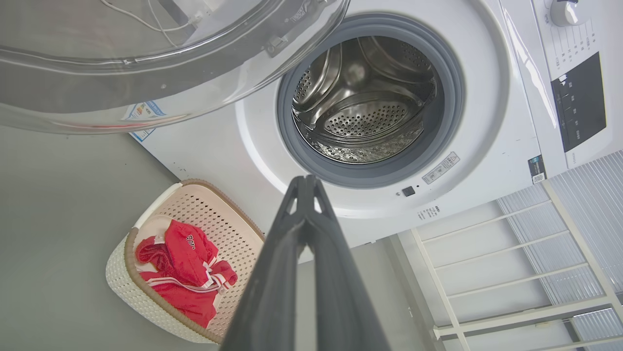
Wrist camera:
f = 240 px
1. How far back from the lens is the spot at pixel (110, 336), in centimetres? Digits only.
38.9
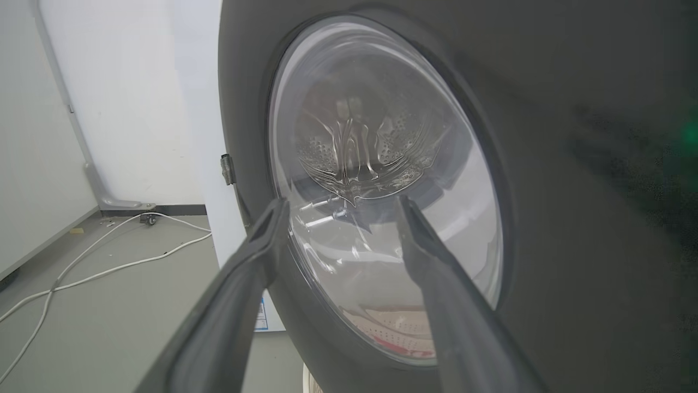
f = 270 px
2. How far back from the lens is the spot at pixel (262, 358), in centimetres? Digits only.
60.2
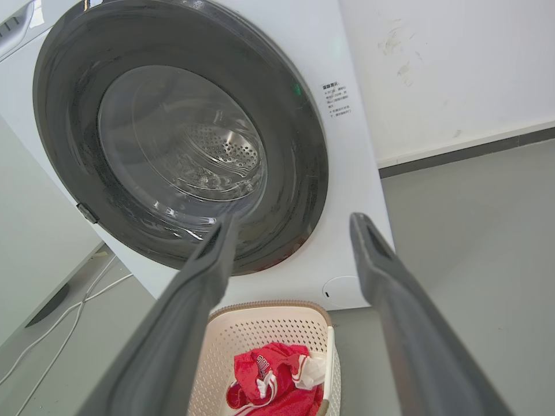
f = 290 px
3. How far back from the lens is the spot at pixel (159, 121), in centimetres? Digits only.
50.7
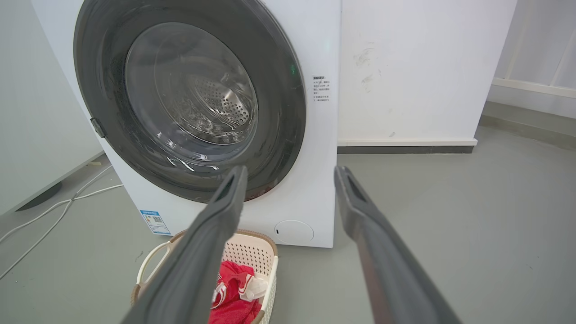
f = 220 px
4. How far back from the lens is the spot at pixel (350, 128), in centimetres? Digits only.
109.0
